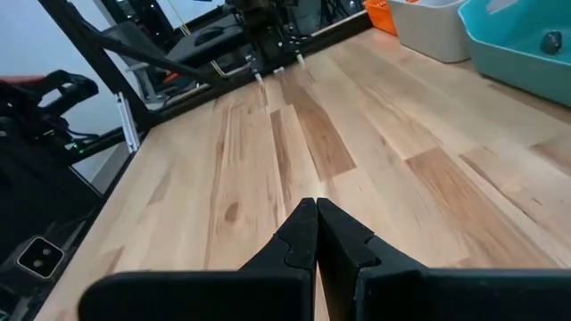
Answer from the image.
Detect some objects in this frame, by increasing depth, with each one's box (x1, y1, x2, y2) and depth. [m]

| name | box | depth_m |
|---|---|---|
| dark round object | [541, 31, 563, 55] | 0.323 |
| teal plastic bin | [459, 0, 571, 106] | 0.362 |
| white plastic bin | [388, 0, 470, 62] | 0.392 |
| black office chair | [103, 21, 192, 103] | 2.656 |

